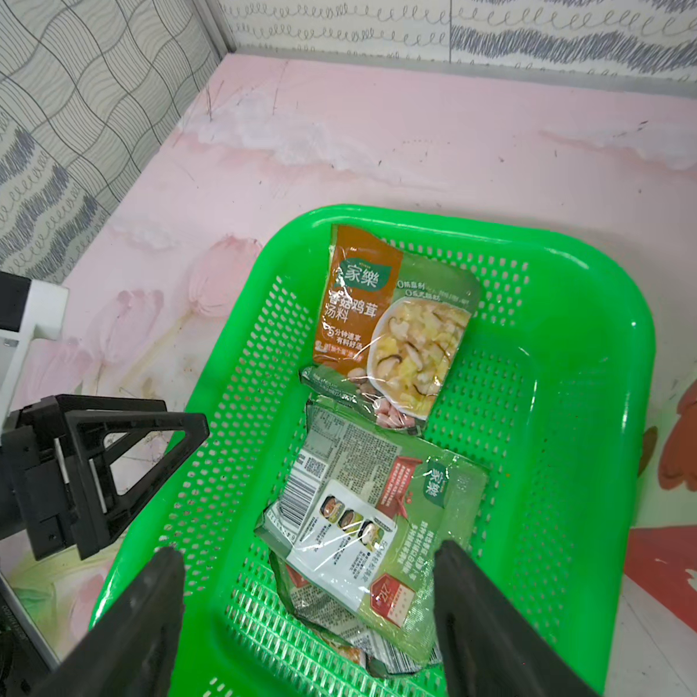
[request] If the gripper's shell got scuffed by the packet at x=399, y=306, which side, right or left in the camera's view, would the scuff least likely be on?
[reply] Left.
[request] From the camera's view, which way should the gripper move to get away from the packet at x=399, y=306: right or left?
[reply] Left.
